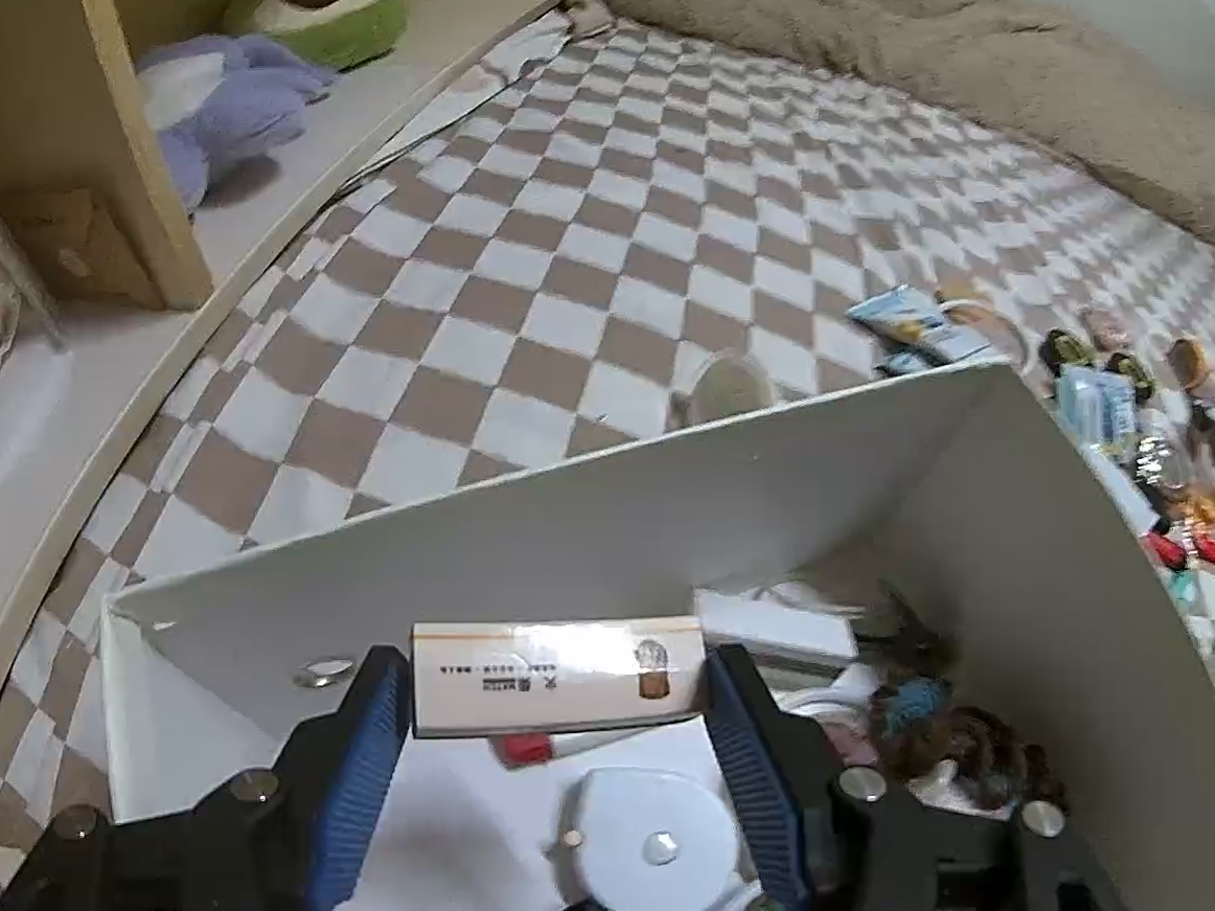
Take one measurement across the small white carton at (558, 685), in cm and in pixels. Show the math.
Actual size ≈ 2.0 cm
Opposite edges: (556, 623), (560, 733)
Apparent size = √((560 - 556)² + (733 - 623)²) = 110 px
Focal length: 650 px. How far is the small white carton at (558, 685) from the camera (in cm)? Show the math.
Distance from the camera = focal length · actual size / apparent size = 650 · 2.0 / 110 = 11.8 cm
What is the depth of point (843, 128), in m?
0.526
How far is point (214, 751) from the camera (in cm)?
13.9
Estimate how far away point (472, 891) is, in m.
0.178
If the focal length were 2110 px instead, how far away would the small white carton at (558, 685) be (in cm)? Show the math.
Distance from the camera = focal length · actual size / apparent size = 2110 · 2.0 / 110 = 38.4 cm
